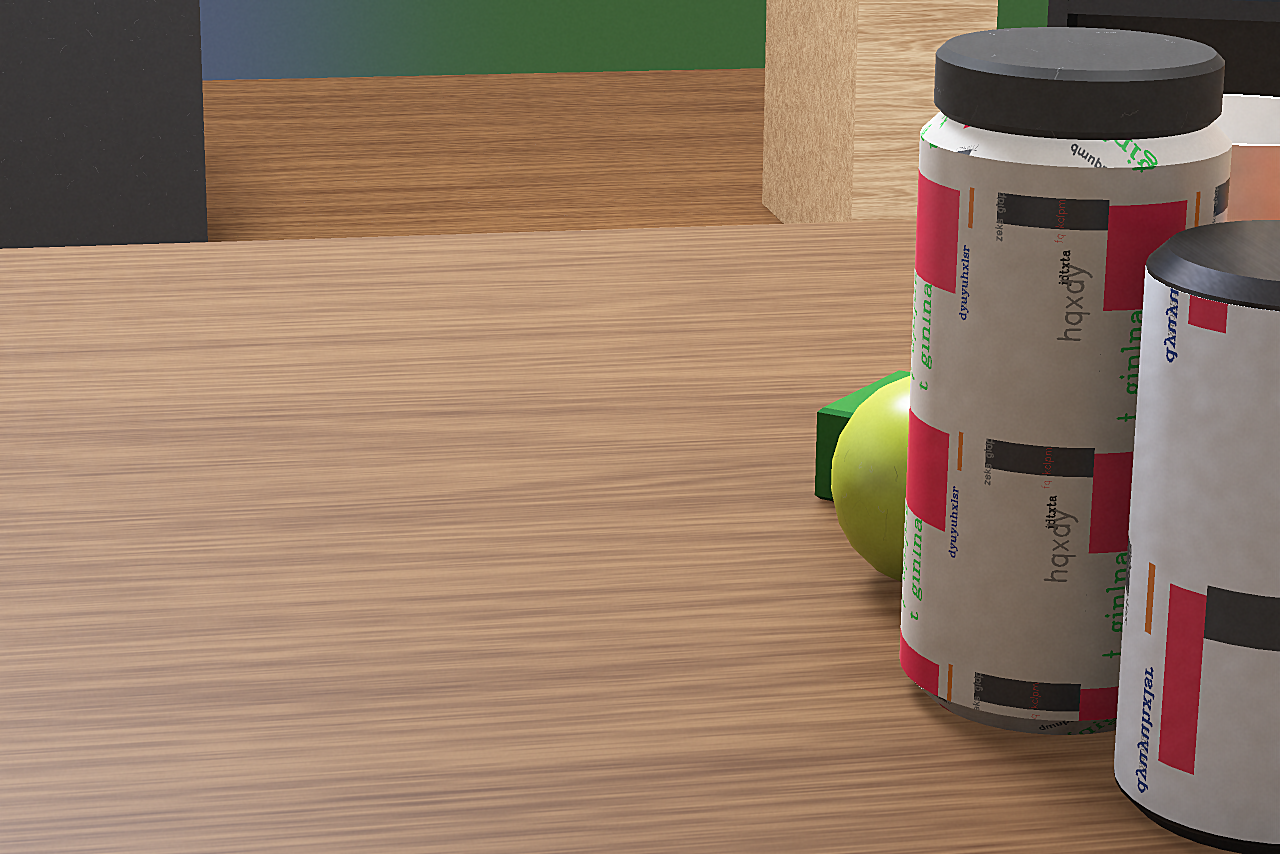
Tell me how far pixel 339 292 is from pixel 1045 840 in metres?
0.501

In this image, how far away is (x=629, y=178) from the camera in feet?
14.263

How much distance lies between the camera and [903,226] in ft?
3.765

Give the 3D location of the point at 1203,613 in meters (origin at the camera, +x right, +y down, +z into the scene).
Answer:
(0.114, 0.038, 0.574)

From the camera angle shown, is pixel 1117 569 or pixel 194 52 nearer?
pixel 1117 569

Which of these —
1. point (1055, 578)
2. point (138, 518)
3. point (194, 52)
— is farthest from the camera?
point (194, 52)

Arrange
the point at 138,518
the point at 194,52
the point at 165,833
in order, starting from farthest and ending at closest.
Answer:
1. the point at 194,52
2. the point at 138,518
3. the point at 165,833

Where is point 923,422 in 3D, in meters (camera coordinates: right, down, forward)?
(0.064, -0.001, 0.642)

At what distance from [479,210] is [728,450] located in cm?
329.3

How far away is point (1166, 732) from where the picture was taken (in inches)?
23.11

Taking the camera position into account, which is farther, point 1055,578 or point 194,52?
point 194,52

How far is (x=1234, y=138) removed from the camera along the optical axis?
3.049 feet

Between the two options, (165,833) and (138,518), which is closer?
(165,833)

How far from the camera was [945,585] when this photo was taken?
64.3 centimetres

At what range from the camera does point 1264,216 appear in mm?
856

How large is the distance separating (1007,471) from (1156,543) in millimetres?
52

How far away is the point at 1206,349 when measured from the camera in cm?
56.0

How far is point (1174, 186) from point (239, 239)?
3.393 m

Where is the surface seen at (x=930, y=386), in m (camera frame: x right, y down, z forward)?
(0.065, -0.009, 0.637)

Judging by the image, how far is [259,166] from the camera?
440.6 cm

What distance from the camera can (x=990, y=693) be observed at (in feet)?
2.104

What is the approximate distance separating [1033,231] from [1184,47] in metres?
0.061
